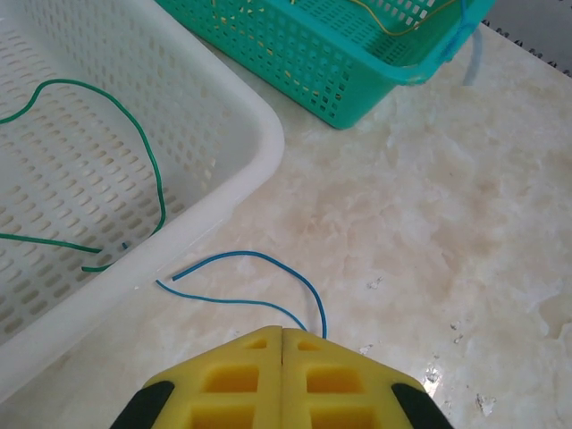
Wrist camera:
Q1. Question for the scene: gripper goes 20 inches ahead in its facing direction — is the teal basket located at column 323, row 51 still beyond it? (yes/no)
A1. No

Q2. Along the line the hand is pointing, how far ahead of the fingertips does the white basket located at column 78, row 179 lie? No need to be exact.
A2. 7 inches

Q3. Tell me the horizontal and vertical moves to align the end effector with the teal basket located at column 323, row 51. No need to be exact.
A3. Right by 1 inch and up by 3 inches

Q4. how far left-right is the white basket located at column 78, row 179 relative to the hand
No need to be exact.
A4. Left by 6 inches

